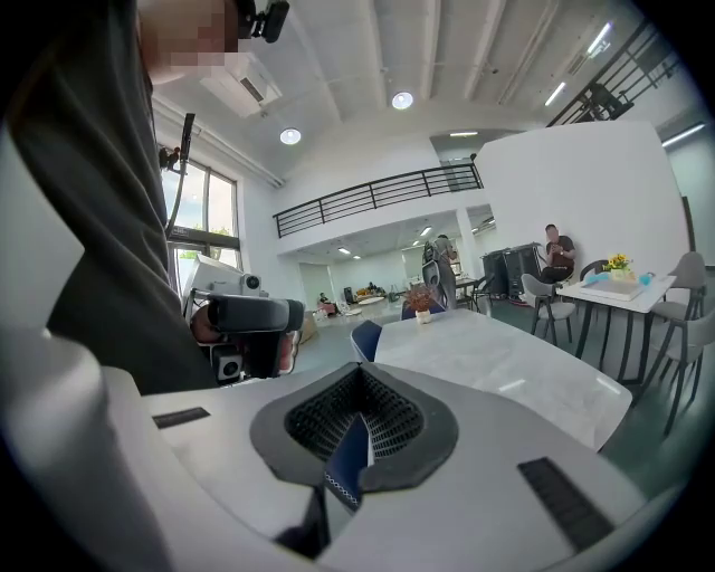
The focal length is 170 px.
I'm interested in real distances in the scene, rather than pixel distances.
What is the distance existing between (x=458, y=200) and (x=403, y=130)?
2.640 meters

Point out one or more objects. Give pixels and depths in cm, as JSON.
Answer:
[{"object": "table", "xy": [503, 370], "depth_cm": 39.9}]

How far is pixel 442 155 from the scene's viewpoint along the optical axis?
4986 mm

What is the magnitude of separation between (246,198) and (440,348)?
510.0 cm

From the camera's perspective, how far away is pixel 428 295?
99.3 cm

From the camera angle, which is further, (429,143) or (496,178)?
(429,143)

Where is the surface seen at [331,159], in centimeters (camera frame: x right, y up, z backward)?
(-85.1, 360.8, -430.4)

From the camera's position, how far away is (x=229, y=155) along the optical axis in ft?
9.577

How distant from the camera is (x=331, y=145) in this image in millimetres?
4249

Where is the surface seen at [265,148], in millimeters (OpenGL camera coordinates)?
(-2901, 4096, -3967)

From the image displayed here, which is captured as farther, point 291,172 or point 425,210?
point 291,172

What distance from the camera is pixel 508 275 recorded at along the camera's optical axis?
8.533 feet

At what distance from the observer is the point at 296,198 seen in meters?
4.621

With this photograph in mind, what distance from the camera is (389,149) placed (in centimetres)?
400.3

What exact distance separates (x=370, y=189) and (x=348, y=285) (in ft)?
14.679

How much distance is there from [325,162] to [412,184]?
8.581 feet

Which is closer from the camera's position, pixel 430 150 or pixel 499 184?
pixel 499 184

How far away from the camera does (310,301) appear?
6333 mm
